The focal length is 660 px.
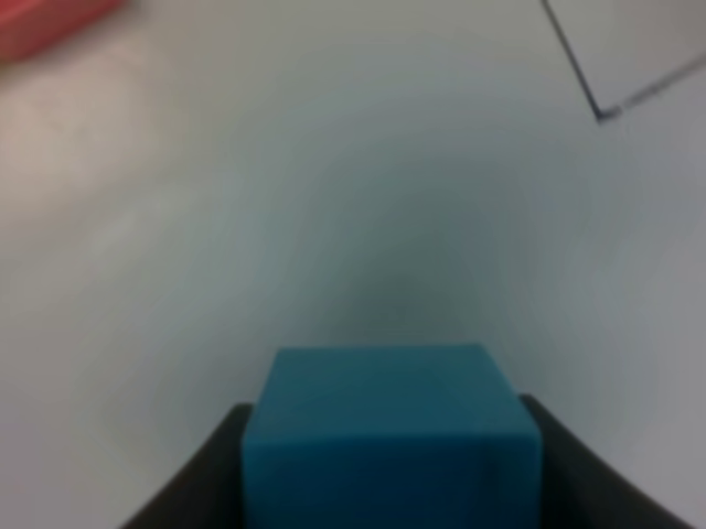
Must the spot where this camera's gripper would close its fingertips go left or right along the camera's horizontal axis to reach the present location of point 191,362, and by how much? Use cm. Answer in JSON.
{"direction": "left", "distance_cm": 6.0}

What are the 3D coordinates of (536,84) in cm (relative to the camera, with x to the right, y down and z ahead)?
(6.9, -6.8, 24.7)

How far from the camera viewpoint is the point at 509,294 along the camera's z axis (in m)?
0.253

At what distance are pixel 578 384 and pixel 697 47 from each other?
0.138 meters

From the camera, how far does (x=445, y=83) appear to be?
24.0cm

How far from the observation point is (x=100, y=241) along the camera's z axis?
22.1 centimetres

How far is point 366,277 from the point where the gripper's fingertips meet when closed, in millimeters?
125

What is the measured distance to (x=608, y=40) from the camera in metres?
0.251

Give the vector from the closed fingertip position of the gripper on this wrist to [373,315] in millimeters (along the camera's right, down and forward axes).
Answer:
(4, -14, 120)

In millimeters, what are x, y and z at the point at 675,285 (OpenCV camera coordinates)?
(128, 7, 265)

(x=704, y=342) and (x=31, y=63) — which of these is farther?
(x=704, y=342)

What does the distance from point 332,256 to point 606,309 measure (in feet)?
0.363

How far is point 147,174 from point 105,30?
0.048 m

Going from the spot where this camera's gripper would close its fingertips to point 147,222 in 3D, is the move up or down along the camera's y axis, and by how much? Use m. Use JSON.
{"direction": "up", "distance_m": 0.046}

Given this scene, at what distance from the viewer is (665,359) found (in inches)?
10.56

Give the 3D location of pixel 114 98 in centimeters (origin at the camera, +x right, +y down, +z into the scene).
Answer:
(-7.8, -5.6, 22.1)

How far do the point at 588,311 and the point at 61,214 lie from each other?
19.5 centimetres

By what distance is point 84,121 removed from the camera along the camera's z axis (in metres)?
0.220

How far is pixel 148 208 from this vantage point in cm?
22.3

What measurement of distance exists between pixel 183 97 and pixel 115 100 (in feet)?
0.072

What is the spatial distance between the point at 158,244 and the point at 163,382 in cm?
4.8

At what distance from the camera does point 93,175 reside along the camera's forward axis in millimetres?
221

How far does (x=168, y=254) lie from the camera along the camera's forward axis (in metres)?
0.224
